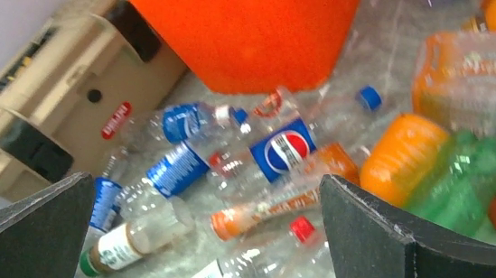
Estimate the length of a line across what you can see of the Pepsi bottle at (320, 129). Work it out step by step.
Actual size ≈ 23.1 cm
Edge pixels: (215, 187), (380, 97)
Apparent size = √((380 − 215)² + (187 − 97)²) = 188 px
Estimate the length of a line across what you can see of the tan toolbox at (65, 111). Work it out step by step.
Actual size ≈ 24.4 cm
Edge pixels: (11, 60), (106, 150)
Apparent size = √((106 − 11)² + (150 − 60)²) = 131 px
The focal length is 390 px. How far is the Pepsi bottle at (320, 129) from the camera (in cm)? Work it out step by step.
Distance = focal length × actual size / apparent size = 390 × 23.1 / 188 = 47.9 cm
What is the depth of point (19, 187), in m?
0.57
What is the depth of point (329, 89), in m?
0.57
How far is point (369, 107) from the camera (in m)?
0.48
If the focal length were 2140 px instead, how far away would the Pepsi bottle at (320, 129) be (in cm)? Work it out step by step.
Distance = focal length × actual size / apparent size = 2140 × 23.1 / 188 = 262.9 cm
